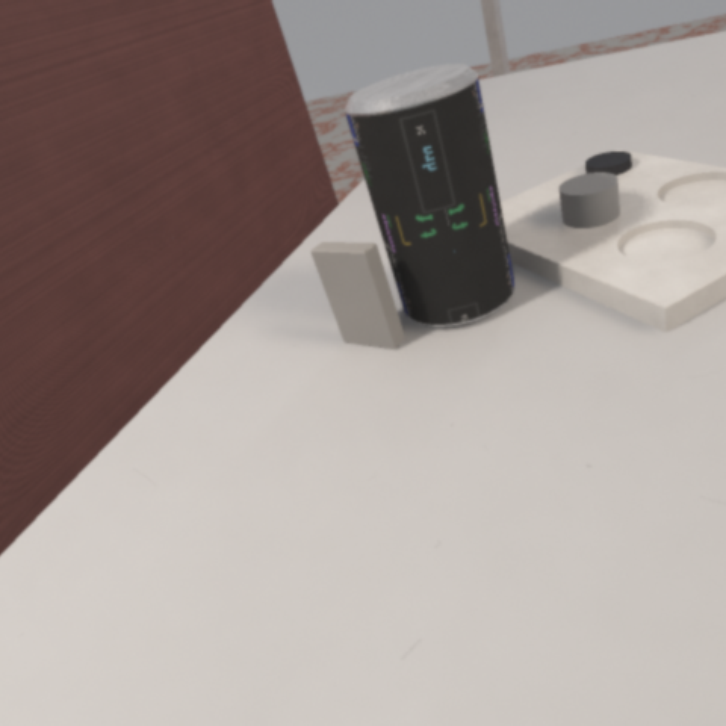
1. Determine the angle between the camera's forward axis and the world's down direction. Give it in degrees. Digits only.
59
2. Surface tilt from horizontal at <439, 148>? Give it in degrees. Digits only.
90
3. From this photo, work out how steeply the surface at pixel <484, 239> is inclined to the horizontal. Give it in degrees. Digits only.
90
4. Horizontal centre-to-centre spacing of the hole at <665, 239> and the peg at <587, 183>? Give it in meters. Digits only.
0.060
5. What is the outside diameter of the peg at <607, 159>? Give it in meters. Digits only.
0.032
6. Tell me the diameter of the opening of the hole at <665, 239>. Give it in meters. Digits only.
0.050
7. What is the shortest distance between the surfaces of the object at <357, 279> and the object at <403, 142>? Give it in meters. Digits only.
0.011
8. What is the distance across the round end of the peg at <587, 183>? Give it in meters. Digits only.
0.035
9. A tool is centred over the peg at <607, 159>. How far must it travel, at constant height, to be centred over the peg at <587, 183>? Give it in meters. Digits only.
0.079
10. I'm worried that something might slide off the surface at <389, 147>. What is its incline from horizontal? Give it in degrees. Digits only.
90
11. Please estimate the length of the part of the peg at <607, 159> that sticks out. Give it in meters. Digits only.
0.007
